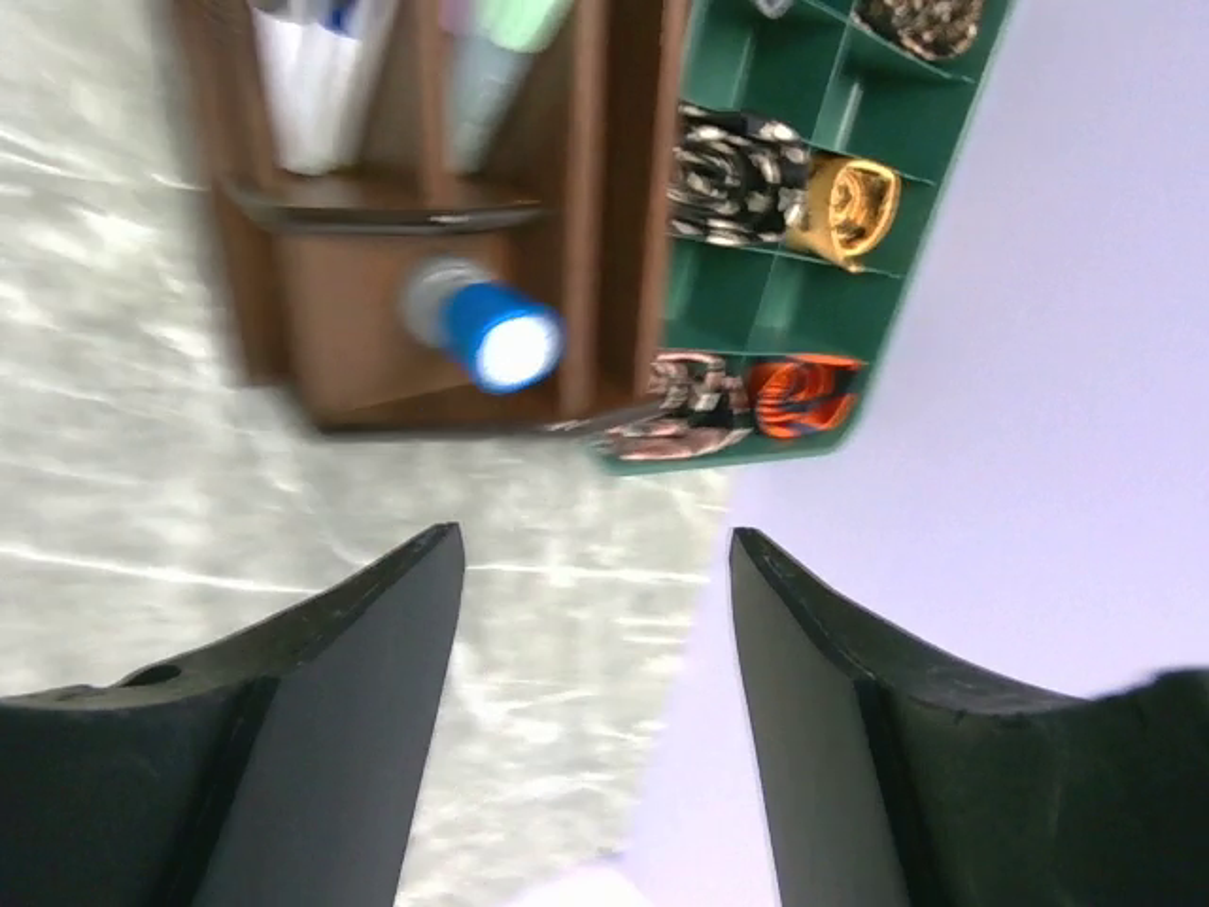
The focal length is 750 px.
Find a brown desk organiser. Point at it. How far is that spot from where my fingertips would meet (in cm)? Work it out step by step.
Where the fingertips would meet: pixel (592, 542), depth: about 14.9 cm
Brown desk organiser: pixel (322, 250), depth: about 24.5 cm
Ahead = object depth - fingertip depth = 24.5 - 14.9 = 9.6 cm
Right of the fingertips: about -9.3 cm
Down from the fingertips: about -8.5 cm
Straight-line distance = sqrt(ahead^2 + right^2 + down^2) = sqrt(9.6^2 + (-9.3)^2 + (-8.5)^2) = 15.8 cm
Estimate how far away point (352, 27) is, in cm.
22.8
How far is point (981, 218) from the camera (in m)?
0.444
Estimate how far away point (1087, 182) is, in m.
0.400
